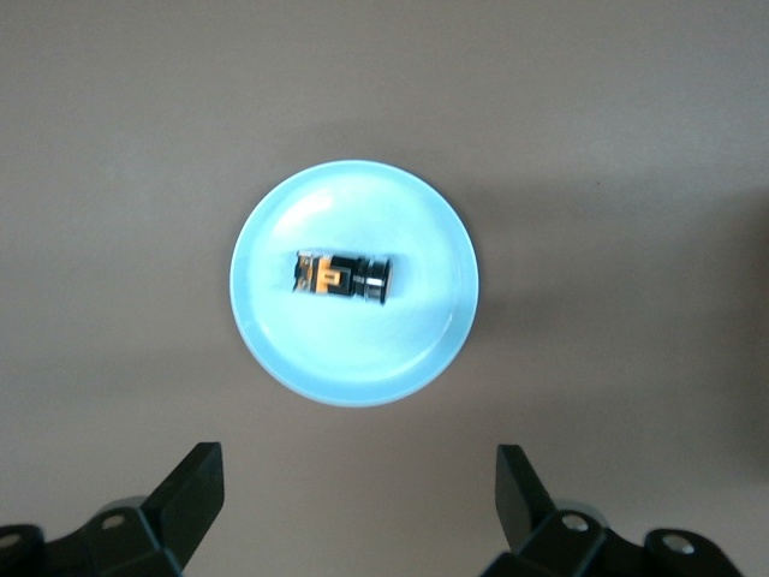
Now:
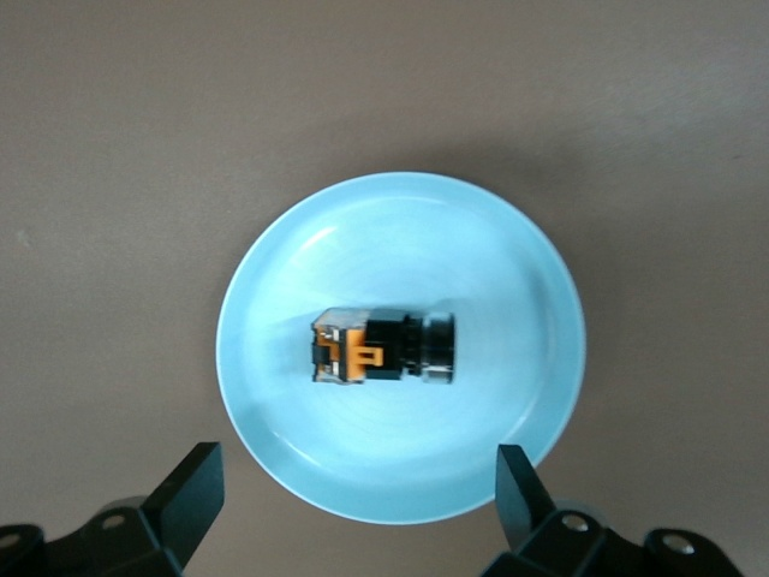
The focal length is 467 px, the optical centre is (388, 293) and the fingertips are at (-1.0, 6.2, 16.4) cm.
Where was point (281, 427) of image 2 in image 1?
[268, 327]
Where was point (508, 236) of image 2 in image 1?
[436, 214]
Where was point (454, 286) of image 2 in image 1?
[397, 244]
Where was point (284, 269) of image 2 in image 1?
[283, 217]
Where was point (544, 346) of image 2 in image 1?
[453, 293]
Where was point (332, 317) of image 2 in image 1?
[311, 251]
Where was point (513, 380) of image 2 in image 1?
[431, 314]
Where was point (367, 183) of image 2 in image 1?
[346, 166]
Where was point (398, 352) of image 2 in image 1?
[349, 277]
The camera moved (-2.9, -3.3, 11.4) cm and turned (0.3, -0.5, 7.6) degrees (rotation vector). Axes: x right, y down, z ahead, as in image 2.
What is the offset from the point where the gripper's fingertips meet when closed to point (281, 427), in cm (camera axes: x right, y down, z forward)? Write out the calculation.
In image 1: (268, 327)
Lens distortion: small
Corrected for the turn = (268, 327) rotated by (-0.3, 0.5, -7.6) degrees = (278, 345)
Disparity in y = 345 - 427 = -82 px
Pixels from centre = 345 - 293 = 52 px
Depth = (focal length · move down - pixels from centre · move ahead) / disparity = (467 · (-3.3) - 52 · 11.4) / (-82) = (-1541.1 - 592.8) / (-82) = -2133.9 / (-82) = 26.0 cm
Right of the camera = (x - centre x) · depth / focal length = (281 - 388) · 26.0 / 467 = -6.0 cm
Down from the camera = (y - centre y) · depth / focal length = (427 - 293) · 26.0 / 467 = 7.5 cm
Offset = (right, down, depth) - fingertips = (-6.0, 7.5, 26.0) - (-1.0, 6.2, 16.4) = (-5.0, 1.3, 9.6) cm
Would the fingertips close on that exact spot? no
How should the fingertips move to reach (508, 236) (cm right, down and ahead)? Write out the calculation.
In image 1: (436, 214)
Lens distortion: small
Corrected for the turn = (436, 214) rotated by (-0.3, 0.5, -7.6) degrees = (429, 211)
Disparity in x = 429 - 508 = -79 px
Pixels from centre = 429 - 388 = 41 px
Depth = (focal length · move right - pixels from centre · move ahead) / disparity = (467 · (-2.9) - 41 · 11.4) / (-79) = (-1354.3 - 467.4) / (-79) = -1821.7 / (-79) = 23.1 cm
Right of the camera = (x - centre x) · depth / focal length = (508 - 388) · 23.1 / 467 = 5.9 cm
Down from the camera = (y - centre y) · depth / focal length = (236 - 293) · 23.1 / 467 = -2.8 cm
Offset = (right, down, depth) - fingertips = (5.9, -2.8, 23.1) - (-1.0, 6.2, 16.4) = (6.9, -9.0, 6.7) cm
Would the fingertips close on that exact spot? no
